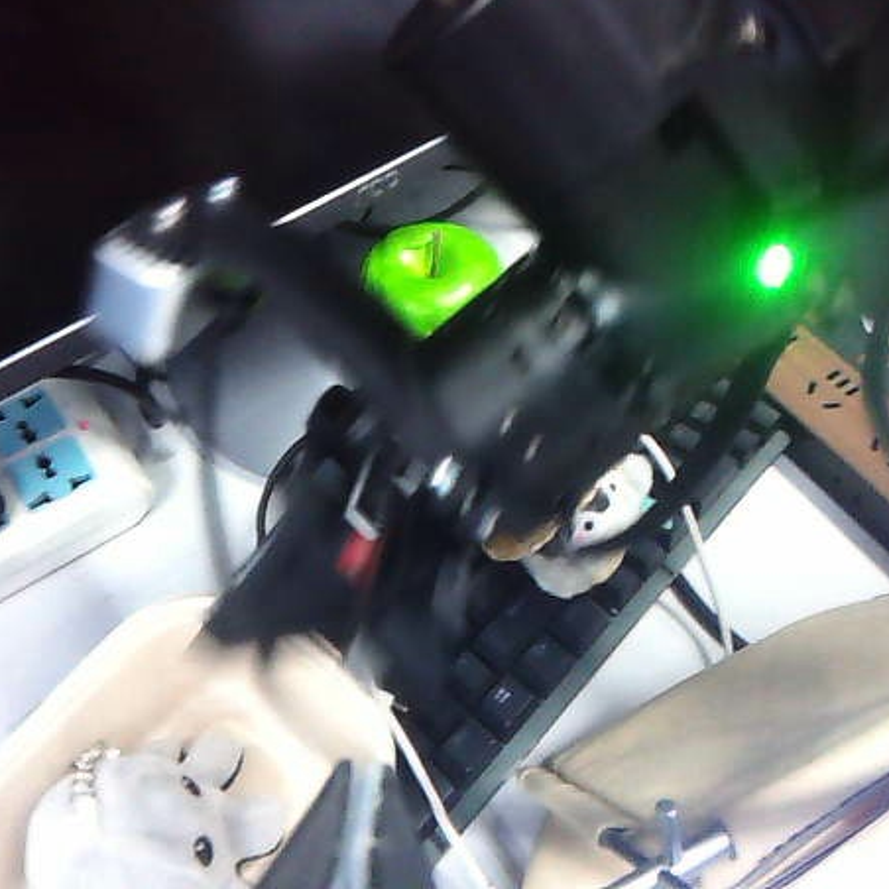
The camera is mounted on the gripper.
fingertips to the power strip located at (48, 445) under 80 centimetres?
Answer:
yes
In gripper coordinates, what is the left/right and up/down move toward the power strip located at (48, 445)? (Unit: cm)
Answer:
left: 19.2, down: 14.6
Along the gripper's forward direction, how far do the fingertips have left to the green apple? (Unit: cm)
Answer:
36.3
